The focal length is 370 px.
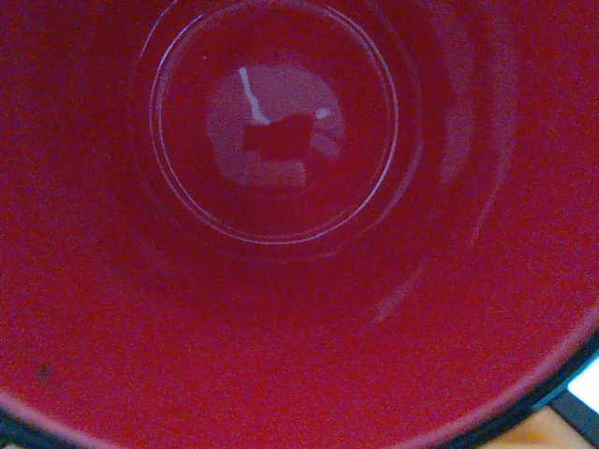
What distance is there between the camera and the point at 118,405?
0.06 m

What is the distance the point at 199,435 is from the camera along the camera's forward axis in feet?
0.19

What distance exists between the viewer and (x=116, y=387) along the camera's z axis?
6.1 centimetres

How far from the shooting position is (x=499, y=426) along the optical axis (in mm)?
57

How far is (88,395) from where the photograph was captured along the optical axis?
0.192 ft

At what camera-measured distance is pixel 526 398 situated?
58 mm

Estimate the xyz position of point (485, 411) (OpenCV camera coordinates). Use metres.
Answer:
(0.030, 0.030, 0.058)

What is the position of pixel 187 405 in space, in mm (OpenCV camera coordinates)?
(-18, 30, 59)

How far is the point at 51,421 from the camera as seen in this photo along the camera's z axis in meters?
0.05

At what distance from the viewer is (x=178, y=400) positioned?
0.193ft

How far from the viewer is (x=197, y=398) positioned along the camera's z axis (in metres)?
0.06
